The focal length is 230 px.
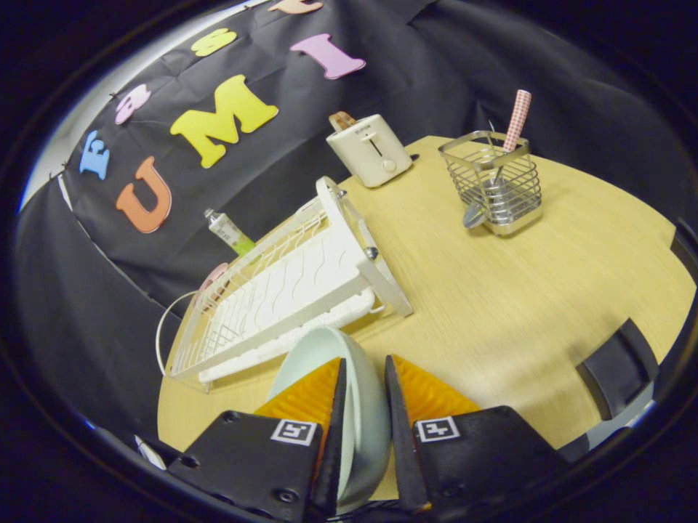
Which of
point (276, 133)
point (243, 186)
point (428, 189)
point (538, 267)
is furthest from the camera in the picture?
point (243, 186)

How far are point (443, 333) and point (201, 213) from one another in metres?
0.917

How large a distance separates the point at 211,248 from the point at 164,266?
30.1cm

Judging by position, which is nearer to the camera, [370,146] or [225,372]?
[225,372]

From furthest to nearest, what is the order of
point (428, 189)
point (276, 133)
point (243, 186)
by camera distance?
point (243, 186)
point (276, 133)
point (428, 189)

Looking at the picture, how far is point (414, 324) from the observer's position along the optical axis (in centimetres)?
19.9

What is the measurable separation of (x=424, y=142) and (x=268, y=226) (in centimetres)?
65.4

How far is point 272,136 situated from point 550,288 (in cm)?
85.3

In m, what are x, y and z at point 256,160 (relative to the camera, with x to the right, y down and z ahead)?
(-0.329, -0.402, 0.699)

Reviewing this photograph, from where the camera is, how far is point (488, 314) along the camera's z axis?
162 mm

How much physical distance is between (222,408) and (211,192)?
0.793m

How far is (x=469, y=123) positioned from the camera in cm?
67.4

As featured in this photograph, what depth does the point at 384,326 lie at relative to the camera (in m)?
0.216

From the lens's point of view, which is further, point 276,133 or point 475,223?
point 276,133

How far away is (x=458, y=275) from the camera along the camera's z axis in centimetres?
21.1

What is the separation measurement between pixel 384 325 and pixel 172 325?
44.86 inches

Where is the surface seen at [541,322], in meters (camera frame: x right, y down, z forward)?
(0.144, 0.052, 0.125)

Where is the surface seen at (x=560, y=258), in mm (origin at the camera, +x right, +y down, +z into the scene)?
(191, -5, 147)

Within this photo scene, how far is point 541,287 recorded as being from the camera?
0.144 m

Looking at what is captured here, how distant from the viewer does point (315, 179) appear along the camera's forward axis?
2.526ft

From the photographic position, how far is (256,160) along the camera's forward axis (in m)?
0.698

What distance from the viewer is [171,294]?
891mm
